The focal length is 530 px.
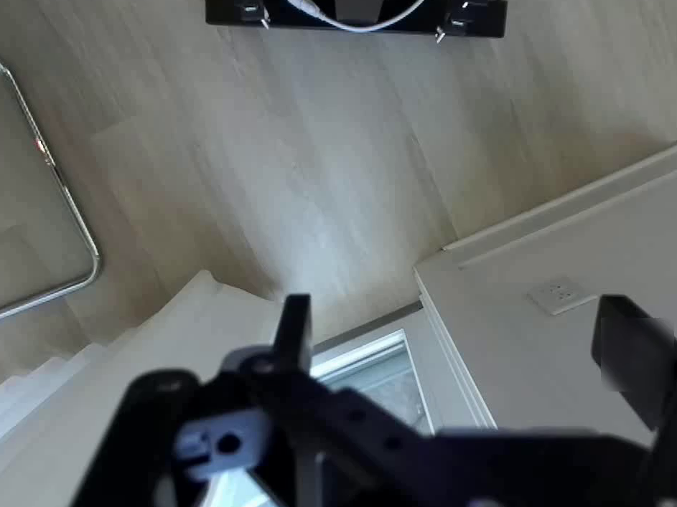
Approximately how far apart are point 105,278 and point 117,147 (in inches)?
11.82

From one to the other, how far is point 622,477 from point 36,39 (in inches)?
51.47

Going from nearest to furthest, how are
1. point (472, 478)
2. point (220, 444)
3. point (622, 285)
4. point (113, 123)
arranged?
point (472, 478) → point (220, 444) → point (622, 285) → point (113, 123)

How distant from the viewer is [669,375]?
122 mm

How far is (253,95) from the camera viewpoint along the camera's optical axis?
112.1 centimetres

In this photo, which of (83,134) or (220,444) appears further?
(83,134)

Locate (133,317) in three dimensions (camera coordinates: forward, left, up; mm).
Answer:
(1240, 475, -149)

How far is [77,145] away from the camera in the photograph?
3.783ft

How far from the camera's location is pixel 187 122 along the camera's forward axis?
113.6 cm

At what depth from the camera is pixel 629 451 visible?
0.296 feet

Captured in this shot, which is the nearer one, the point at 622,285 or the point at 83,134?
the point at 622,285

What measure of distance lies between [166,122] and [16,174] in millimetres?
355

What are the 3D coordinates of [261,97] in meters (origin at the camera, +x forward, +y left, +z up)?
(1.122, 0.162, 0.330)

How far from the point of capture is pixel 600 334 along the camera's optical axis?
0.156 meters

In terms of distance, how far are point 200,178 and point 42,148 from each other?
0.334 metres

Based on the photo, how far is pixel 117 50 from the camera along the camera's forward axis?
1.104 metres

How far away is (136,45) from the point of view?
110.1 cm

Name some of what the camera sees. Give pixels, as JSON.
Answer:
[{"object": "curtain", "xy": [112, 391]}]
